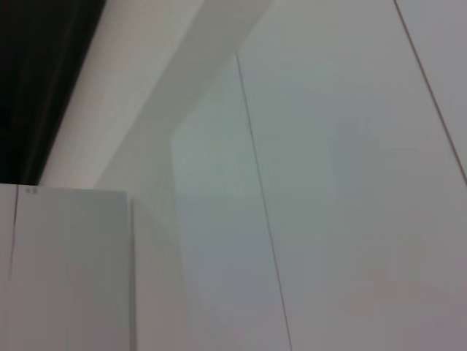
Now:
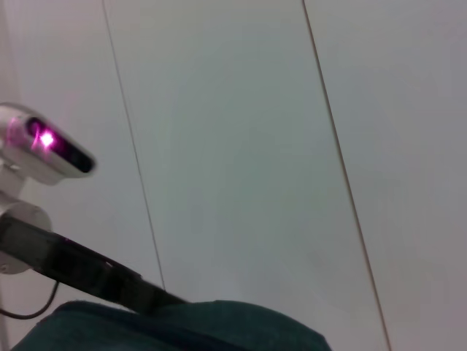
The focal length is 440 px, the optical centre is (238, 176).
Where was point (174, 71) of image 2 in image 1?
[331, 236]
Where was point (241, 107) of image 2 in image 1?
[406, 280]
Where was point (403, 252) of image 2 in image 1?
out of view
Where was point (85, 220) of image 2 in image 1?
out of view
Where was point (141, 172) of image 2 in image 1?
[294, 334]
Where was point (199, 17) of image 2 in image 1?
[358, 189]
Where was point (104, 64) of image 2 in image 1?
[263, 224]
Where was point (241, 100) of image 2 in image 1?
[406, 273]
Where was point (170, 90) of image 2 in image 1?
[327, 254]
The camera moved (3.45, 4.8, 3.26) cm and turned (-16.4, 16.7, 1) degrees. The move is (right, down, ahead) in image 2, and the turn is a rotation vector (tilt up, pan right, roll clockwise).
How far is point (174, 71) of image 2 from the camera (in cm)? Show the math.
In image 1: (331, 236)
Lens distortion: small
Without the rotation = (331, 236) rotated by (16.4, -16.7, -1) degrees = (200, 108)
Disparity in y = 108 - 71 = 37 px
Pixels from centre = 108 - 176 = -68 px
Depth = (focal length * move down - pixels from centre * move ahead) / disparity = (440 * 4.8 - (-68) * 3.26) / 37 = (2112 - (-221.68)) / 37 = 2333.68 / 37 = 63.1 cm
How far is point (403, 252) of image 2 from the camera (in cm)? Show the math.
In image 1: out of view, so can't triangulate
Depth by eye ≈ 44.8 cm
